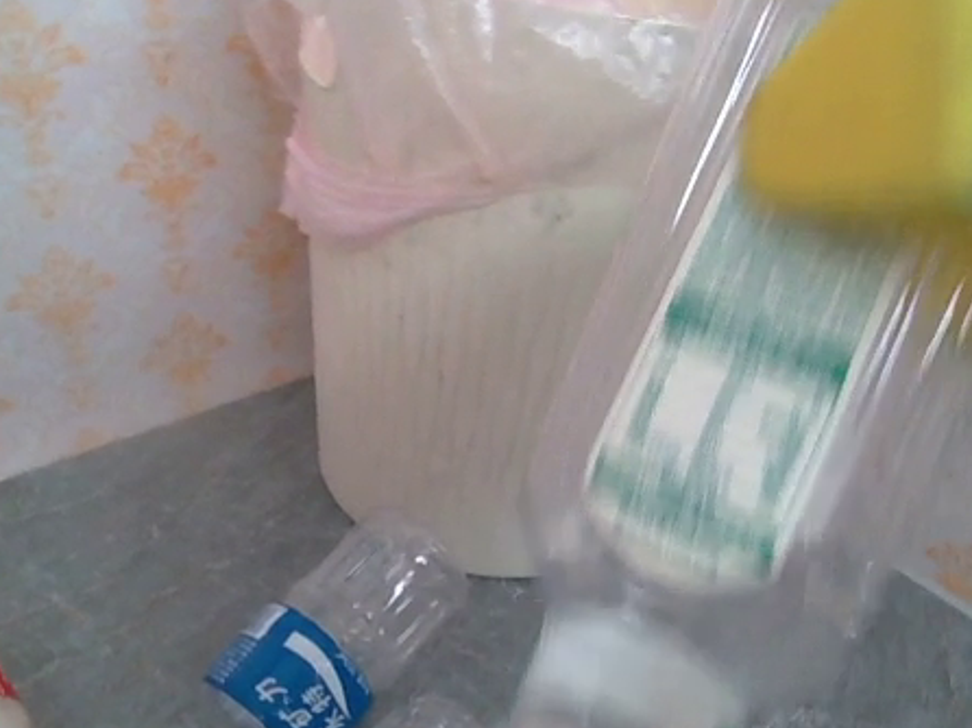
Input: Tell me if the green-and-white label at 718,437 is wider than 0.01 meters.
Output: yes
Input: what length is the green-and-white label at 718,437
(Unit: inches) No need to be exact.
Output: Maybe 2 inches.
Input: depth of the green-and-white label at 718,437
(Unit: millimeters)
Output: It's about 121 millimeters away.
